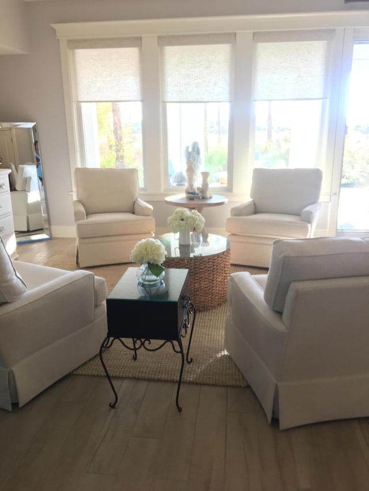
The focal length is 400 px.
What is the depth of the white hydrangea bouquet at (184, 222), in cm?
297.1
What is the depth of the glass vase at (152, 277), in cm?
211.3
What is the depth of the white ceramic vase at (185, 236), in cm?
315.0
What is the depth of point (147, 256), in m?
2.031
